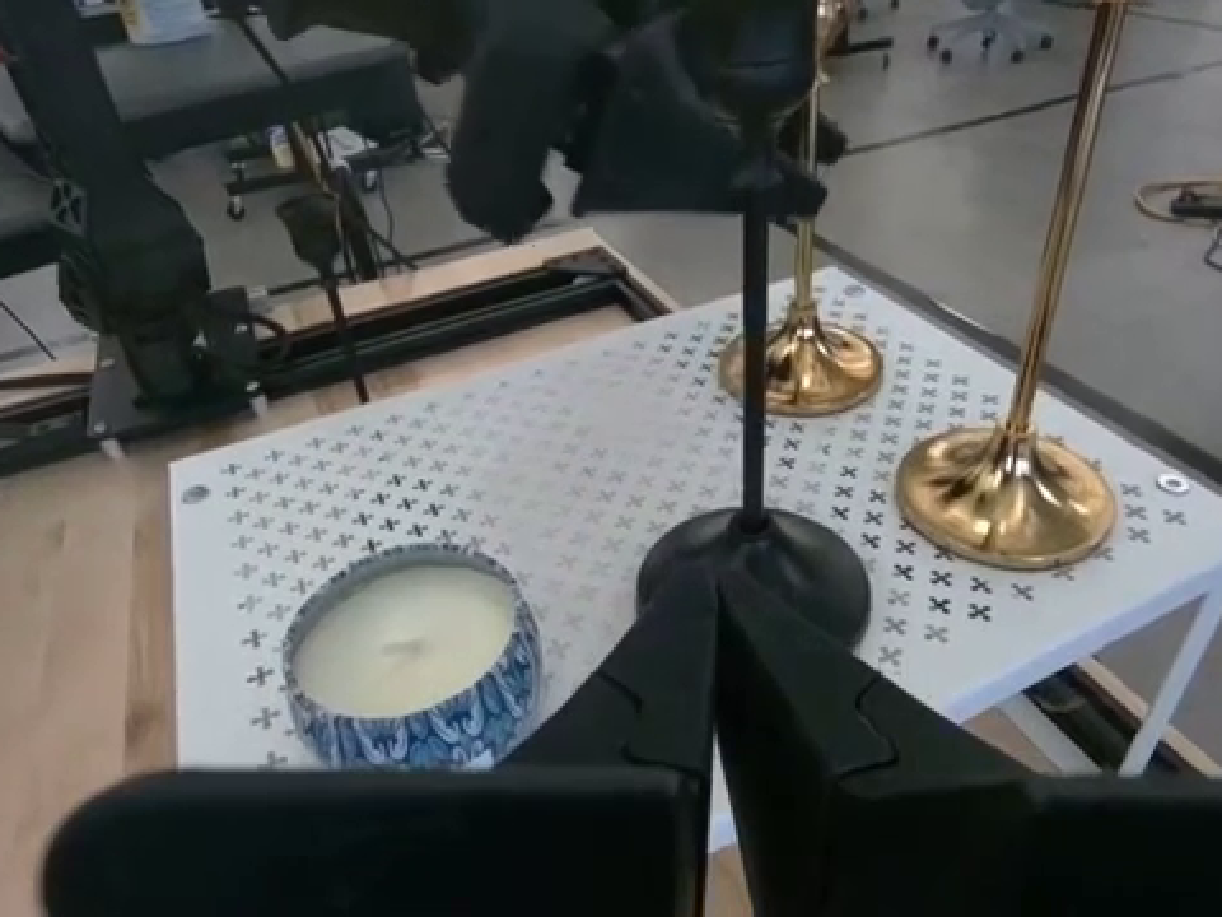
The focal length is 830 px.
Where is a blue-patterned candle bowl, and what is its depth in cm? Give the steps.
Pixel: (462, 734)
Edges: (283, 655), (538, 655)
Apparent span = 538 - 283 = 255 px
True span ~ 6.2 cm
Distance from the camera = focal length * true span / apparent span = 830 * 6.2 / 255 = 20.2 cm
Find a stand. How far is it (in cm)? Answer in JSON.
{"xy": [777, 546], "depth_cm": 23.2}
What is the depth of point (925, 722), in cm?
6.6
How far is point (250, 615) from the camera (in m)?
0.257
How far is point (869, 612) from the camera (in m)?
0.234
